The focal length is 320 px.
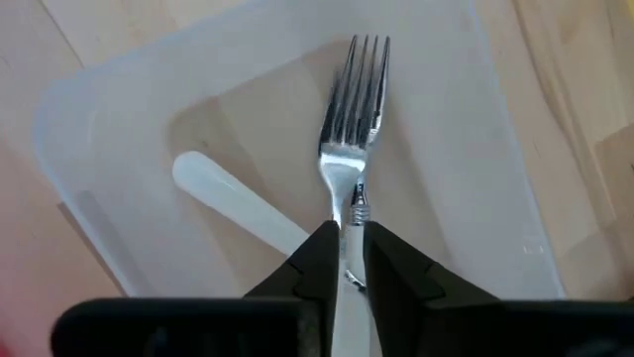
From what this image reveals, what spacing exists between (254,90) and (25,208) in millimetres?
114

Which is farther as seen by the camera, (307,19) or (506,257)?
(506,257)

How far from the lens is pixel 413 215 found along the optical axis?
0.167m

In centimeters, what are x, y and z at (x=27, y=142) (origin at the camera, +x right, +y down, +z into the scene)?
(-12.7, -1.6, 13.7)

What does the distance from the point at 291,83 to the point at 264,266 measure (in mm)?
89

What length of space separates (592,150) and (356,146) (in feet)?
0.461

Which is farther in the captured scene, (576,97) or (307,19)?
(576,97)

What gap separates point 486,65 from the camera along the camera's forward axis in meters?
0.163

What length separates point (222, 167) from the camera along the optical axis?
0.494ft

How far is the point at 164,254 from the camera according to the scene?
0.501ft

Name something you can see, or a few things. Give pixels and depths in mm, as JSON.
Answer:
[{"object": "pale silver-white fork", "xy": [354, 73], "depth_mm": 151}]

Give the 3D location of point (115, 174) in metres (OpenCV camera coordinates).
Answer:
(-0.093, -0.003, 0.144)

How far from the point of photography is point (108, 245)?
0.486 ft

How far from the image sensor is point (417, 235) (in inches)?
6.65

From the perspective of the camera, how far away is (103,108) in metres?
0.140

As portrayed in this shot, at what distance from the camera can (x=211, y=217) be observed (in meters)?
0.153

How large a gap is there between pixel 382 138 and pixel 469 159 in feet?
0.162
